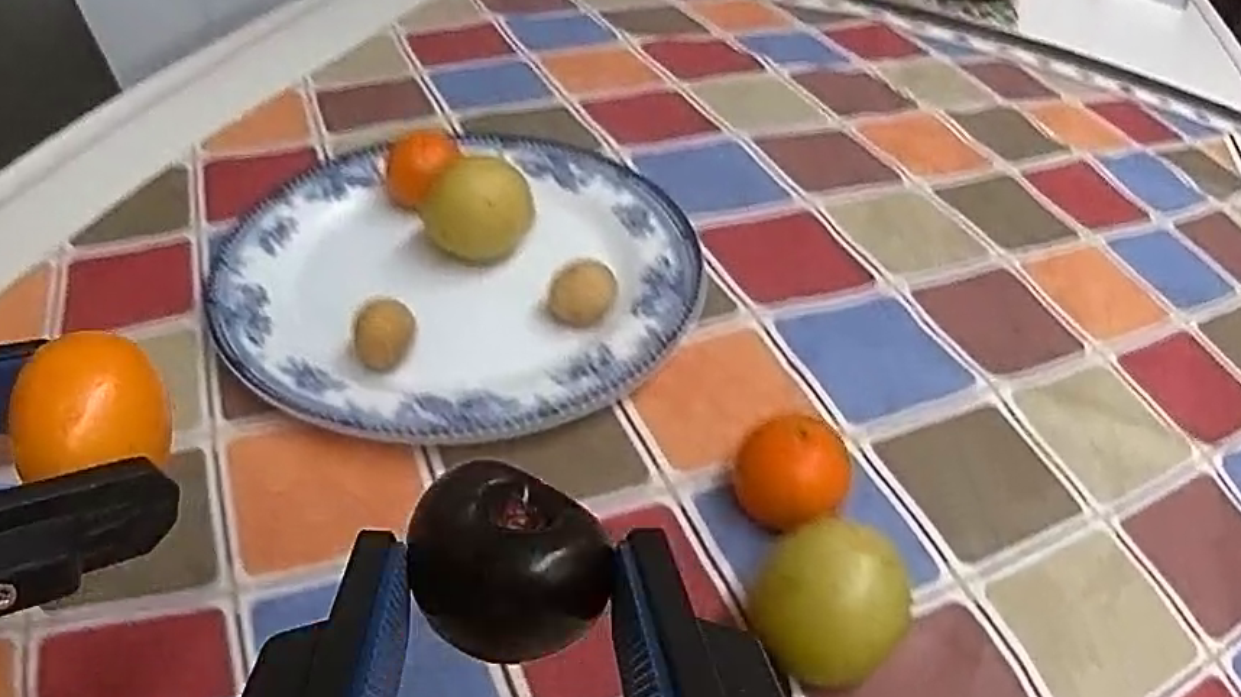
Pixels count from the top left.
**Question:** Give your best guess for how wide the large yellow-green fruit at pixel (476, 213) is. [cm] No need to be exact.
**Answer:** 5

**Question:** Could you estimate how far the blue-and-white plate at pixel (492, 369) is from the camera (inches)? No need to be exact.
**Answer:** 14

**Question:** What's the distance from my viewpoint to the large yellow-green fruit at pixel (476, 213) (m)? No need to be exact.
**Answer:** 0.38

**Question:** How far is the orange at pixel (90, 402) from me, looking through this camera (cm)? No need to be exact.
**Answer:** 14

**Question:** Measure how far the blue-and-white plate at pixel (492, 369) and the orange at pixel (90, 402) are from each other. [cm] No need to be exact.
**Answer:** 22

